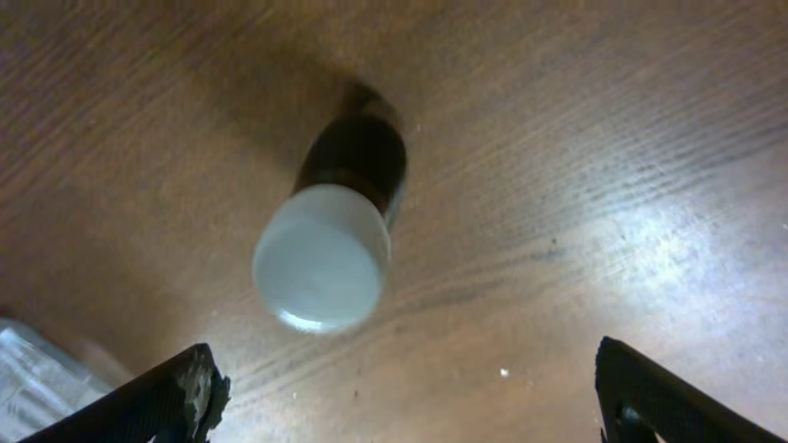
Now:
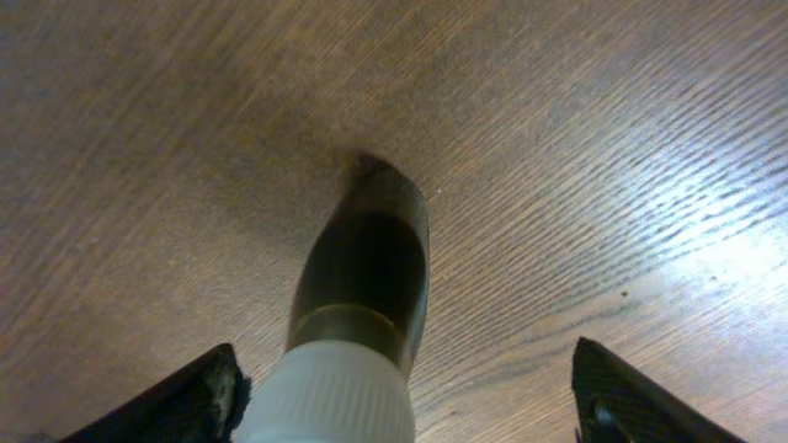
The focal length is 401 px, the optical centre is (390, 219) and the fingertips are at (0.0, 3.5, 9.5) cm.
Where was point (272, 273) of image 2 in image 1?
[261, 179]
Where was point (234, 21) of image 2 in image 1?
out of view
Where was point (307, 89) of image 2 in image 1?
[321, 14]
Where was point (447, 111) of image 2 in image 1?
[437, 58]
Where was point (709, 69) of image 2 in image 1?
[646, 61]
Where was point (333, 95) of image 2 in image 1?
[342, 24]
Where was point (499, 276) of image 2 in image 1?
[456, 210]
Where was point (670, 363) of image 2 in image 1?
[579, 304]
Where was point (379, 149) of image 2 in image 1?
[374, 81]
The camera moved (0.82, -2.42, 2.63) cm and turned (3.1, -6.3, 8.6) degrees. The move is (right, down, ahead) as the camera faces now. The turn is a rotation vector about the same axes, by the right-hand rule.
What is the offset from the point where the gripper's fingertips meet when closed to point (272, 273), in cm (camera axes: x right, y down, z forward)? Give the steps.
Same point in image 1: (261, 179)
Lens distortion: small
Without the rotation = (261, 179) rotated by (-3.1, 6.3, -8.6) degrees = (306, 217)
Shift in y = 217 − 273 = -56 px
Pixels from centre = 217 − 219 = -2 px
Depth = (focal length × move down − pixels from centre × move ahead) / shift = (401 × (-2.42) − (-2) × 2.63) / (-56) = (-970.42 − (-5.26)) / (-56) = -965.16 / (-56) = 17.2 cm
Right of the camera = (x − centre x) × depth / focal length = (272 − 390) × 17.2 / 401 = -5.1 cm
Down from the camera = (y − centre y) × depth / focal length = (273 − 219) × 17.2 / 401 = 2.3 cm
From the fingertips = (right, down, depth) − fingertips = (-5.1, 2.3, 17.2) − (0.0, 3.5, 9.5) = (-5.1, -1.2, 7.7) cm
If I closed now, would that point be between the fingertips? no
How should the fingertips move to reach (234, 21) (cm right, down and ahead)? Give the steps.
Same point in image 1: out of view, so can't triangulate
Depth ≈ 14.0 cm
Right of the camera = (x − centre x) × depth / focal length = (234 − 390) × 14.0 / 401 = -5.4 cm
Down from the camera = (y − centre y) × depth / focal length = (21 − 219) × 14.0 / 401 = -6.9 cm
From the fingertips = (right, down, depth) − fingertips = (-5.4, -6.9, 14.0) − (0.0, 3.5, 9.5) = (-5.4, -10.4, 4.5) cm
If I closed now, would that point be between the fingertips? no
